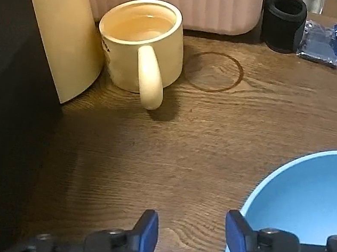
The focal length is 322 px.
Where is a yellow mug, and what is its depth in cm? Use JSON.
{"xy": [142, 50], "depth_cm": 31.8}
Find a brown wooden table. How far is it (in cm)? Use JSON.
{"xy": [279, 119], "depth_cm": 35.8}
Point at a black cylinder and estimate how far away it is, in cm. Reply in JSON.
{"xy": [284, 20], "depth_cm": 38.6}
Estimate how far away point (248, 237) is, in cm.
10.5
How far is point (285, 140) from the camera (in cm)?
33.9
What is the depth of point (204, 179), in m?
0.312
